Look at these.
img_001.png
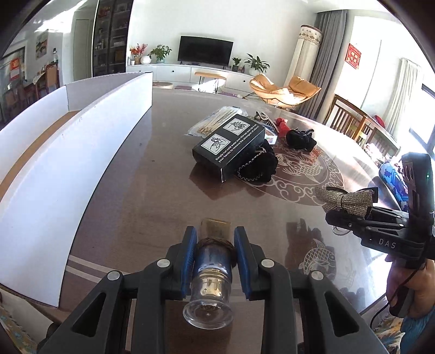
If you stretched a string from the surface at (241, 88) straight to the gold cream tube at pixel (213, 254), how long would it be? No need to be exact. Roughly 2907 millimetres.
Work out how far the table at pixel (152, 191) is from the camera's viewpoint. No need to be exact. The depth is 203 millimetres.
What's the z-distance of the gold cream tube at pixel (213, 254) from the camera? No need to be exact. Approximately 90 millimetres.
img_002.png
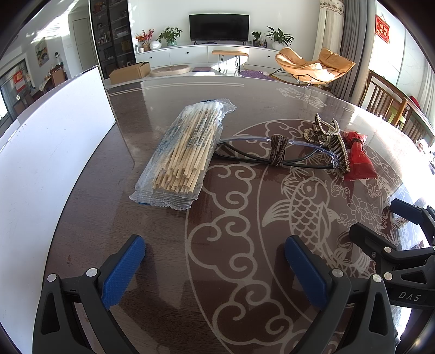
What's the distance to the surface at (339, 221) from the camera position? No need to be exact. Roughly 121 millimetres from the viewpoint.
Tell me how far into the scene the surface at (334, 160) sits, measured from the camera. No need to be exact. The depth is 138 millimetres.
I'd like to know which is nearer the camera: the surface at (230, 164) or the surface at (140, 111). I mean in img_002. The surface at (230, 164) is in front.
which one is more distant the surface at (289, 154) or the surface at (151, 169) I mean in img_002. I'd go with the surface at (289, 154).
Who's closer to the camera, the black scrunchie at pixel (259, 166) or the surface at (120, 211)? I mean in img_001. The surface at (120, 211), I think.
